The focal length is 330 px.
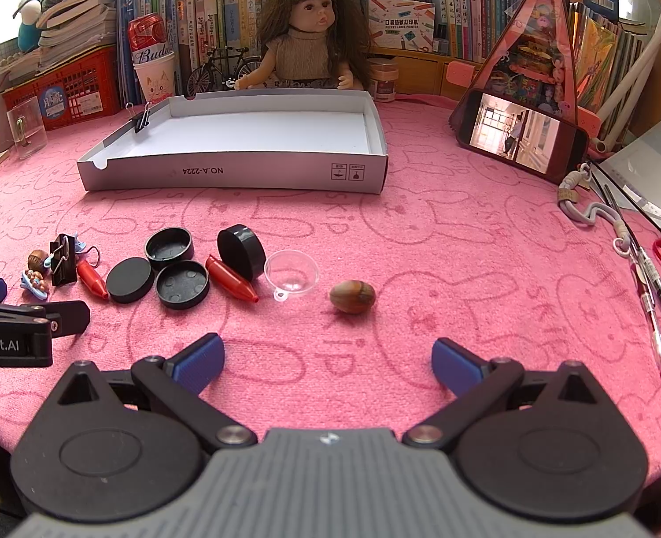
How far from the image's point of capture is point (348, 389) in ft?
0.478

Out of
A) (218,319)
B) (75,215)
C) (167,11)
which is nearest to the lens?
(218,319)

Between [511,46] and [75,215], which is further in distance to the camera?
[511,46]

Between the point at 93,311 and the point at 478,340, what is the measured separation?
231 mm

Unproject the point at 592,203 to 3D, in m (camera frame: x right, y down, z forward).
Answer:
(0.294, -0.072, 0.277)

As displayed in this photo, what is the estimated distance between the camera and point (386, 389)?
146 millimetres

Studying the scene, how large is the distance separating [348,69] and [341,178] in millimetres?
290

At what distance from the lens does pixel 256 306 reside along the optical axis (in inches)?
7.06

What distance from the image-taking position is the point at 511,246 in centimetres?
22.4

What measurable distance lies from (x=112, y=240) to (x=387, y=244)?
208 mm

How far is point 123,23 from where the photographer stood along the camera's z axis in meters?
0.397

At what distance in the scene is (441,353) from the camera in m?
0.130

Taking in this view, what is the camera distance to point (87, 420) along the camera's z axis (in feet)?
0.164

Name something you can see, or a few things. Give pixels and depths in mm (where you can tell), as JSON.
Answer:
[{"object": "empty white box lid", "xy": [229, 179], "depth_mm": 259}, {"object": "phone", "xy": [522, 135], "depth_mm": 324}, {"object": "clear plastic cup", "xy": [292, 275]}, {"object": "brown nut", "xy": [352, 296], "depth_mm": 169}]

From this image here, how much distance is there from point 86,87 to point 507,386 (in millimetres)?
778

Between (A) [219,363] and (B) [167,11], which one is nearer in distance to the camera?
(A) [219,363]

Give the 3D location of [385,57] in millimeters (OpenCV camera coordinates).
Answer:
(95, -365, 478)

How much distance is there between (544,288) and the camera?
194mm
